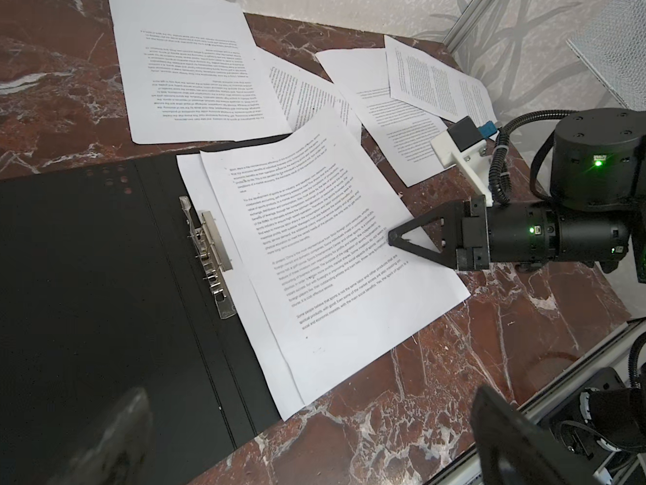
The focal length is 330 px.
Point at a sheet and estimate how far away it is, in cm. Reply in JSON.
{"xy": [199, 92], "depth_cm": 46.9}
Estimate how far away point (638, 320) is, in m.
0.62
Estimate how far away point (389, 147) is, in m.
0.57
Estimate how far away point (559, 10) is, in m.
0.69
